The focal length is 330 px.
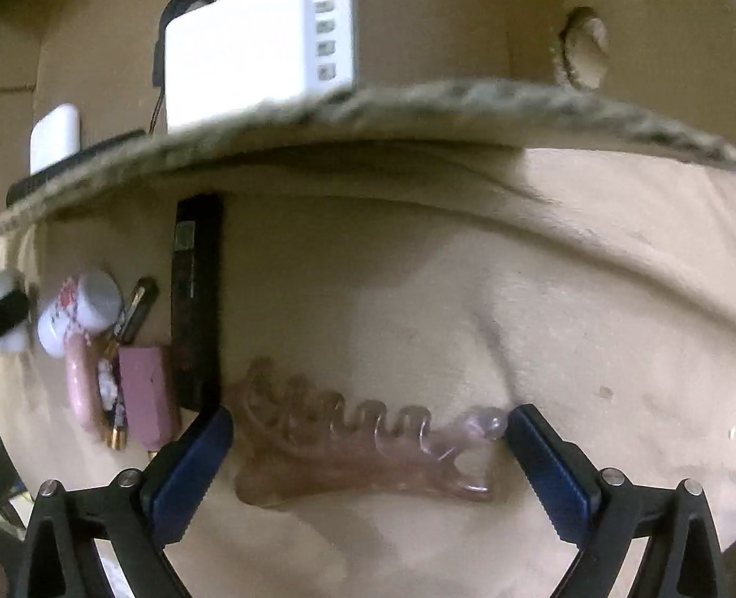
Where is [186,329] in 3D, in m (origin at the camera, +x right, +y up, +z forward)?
(-0.068, -0.011, 0.111)

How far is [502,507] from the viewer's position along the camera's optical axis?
4.44 inches

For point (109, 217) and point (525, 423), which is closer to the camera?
point (525, 423)

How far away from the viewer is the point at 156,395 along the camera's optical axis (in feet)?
0.36

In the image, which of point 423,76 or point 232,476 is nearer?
point 423,76

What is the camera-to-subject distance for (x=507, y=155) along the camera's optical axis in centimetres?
10.5

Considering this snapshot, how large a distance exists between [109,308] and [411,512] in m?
0.16

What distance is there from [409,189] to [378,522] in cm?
13.5

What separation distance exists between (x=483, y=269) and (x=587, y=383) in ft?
0.21

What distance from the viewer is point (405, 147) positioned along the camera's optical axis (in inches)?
4.23

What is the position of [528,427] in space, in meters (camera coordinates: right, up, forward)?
(0.051, -0.041, 0.091)

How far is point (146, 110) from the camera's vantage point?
0.358ft

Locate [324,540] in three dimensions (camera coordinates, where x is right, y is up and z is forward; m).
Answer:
(-0.021, -0.111, 0.123)

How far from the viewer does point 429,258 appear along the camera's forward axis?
11.2 cm

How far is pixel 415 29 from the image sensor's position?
92 mm

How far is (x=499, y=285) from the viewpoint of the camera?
0.11 metres

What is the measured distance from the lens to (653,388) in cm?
10.3

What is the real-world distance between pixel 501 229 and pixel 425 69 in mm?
65

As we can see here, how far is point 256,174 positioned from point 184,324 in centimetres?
6.2

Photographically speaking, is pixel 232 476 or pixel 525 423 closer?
pixel 525 423

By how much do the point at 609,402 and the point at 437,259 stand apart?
9.5cm
